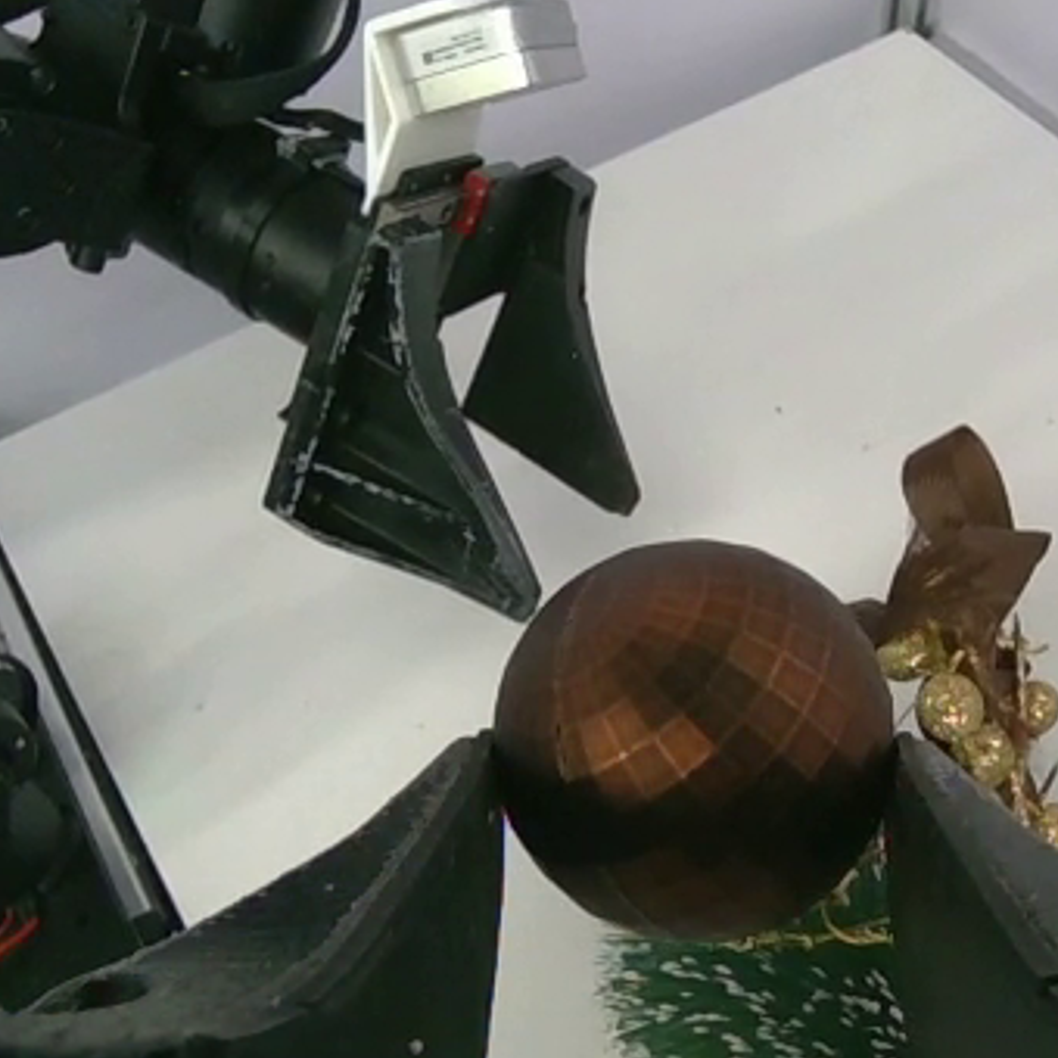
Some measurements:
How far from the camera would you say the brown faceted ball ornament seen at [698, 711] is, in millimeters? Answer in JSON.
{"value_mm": 133}
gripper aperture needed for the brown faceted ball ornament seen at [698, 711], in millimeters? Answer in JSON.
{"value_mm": 46}
